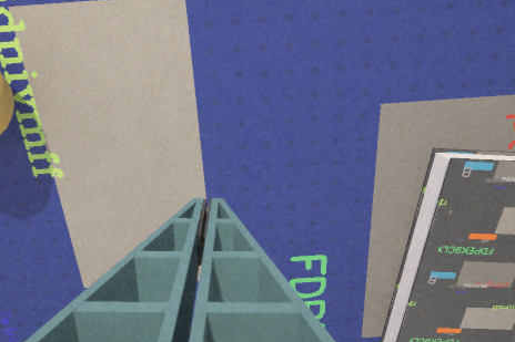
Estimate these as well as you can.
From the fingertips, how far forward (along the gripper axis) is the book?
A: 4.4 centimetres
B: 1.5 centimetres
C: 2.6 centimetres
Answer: C
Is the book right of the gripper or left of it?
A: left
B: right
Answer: B
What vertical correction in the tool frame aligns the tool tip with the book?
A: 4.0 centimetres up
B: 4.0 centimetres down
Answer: B
